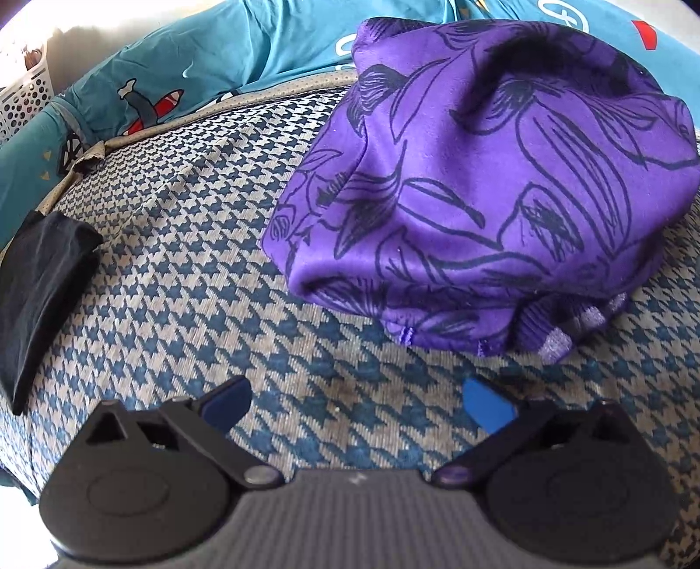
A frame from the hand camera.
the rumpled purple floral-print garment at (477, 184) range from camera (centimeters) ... 11.1
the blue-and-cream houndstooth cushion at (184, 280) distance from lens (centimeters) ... 21.7
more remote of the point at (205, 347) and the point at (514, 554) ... point at (205, 347)
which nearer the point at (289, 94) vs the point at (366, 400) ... point at (366, 400)
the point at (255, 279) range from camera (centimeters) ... 20.9
